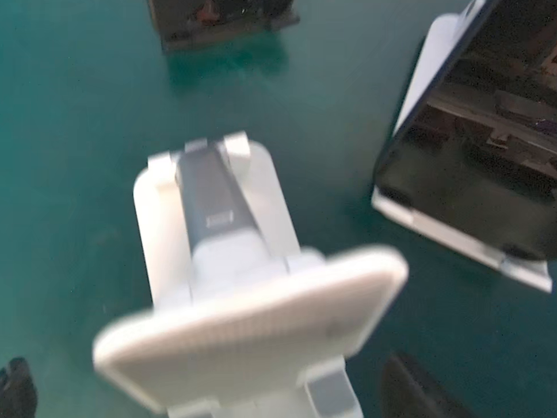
The empty white phone stand at [241, 304] — depth (cm)? Round it. Spell it out.
Answer: seven centimetres
Calculate the distance from point [178, 18] to the empty white phone stand at [241, 304]. Use cm. Round it. Spell it out.
Answer: fourteen centimetres
Tell me: point [405, 68] or point [72, 300], which is nearer the camera?
Answer: point [72, 300]
Point [3, 35] closer than 14 centimetres to the lens?
Answer: nope
Looking at this photo, is point [427, 42] farther from the camera than point [147, 186]?
Answer: yep
At what distance from the camera does point [141, 162] appear (cm)? Round it. Spell it out.
Answer: eighteen centimetres
How far into the scene is point [178, 18], counting from the camera (cm)? Round it. Spell it out.
Answer: seventeen centimetres
What is the direct line distance between point [405, 68] and point [72, 300] (cm)? Round it. Spell it out.
Answer: twenty centimetres
